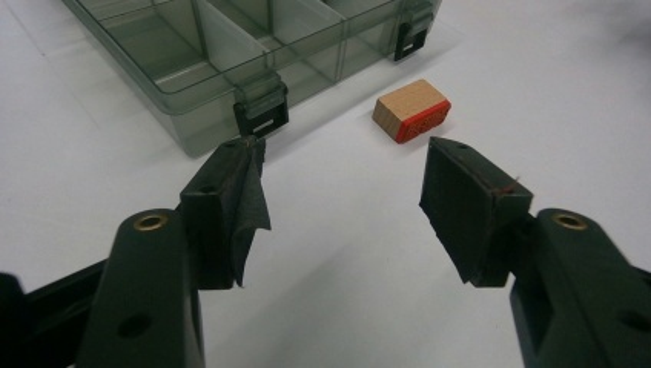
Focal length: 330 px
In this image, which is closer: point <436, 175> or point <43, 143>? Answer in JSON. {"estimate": "point <436, 175>"}
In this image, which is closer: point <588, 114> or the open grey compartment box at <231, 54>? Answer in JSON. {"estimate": "open grey compartment box at <231, 54>"}
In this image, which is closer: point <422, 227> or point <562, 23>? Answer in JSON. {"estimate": "point <422, 227>"}
